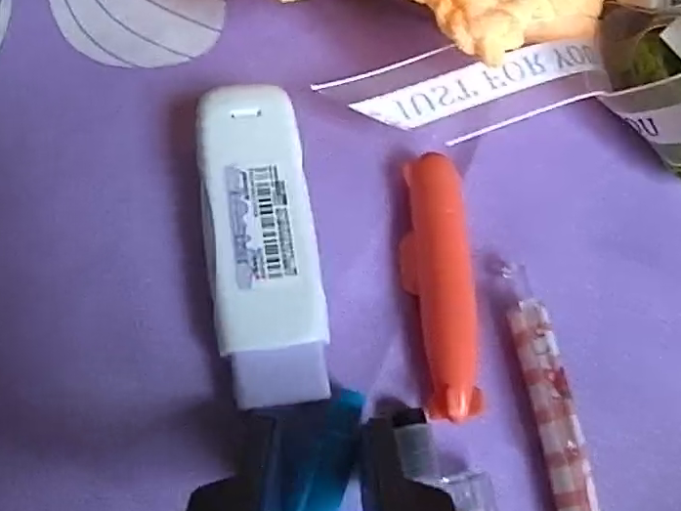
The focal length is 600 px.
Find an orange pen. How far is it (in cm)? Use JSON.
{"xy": [436, 259], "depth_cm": 13.6}
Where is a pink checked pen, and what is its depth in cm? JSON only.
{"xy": [533, 338], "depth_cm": 13.5}
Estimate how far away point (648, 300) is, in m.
0.15
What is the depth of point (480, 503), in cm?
12.0
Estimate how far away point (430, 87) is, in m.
0.15
